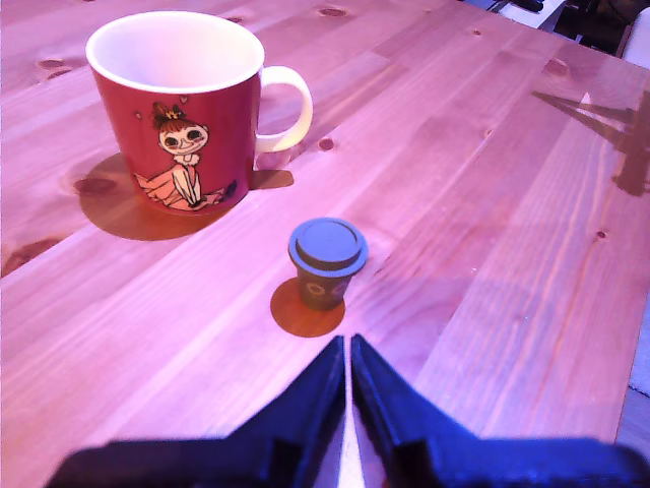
Question: What's the length of the vector from point (x=86, y=125) to the capsule located at (x=328, y=261)? Give it in inches.
Answer: About 8.3 in.

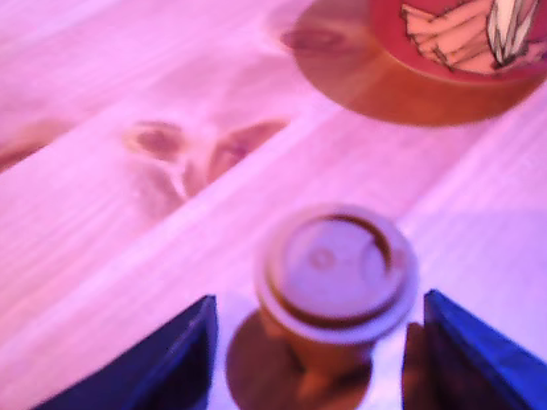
Question: What's the length of the vector from point (x=307, y=85) to the brown capsule located at (x=336, y=278)? Give it in inches.
Answer: About 3.8 in.

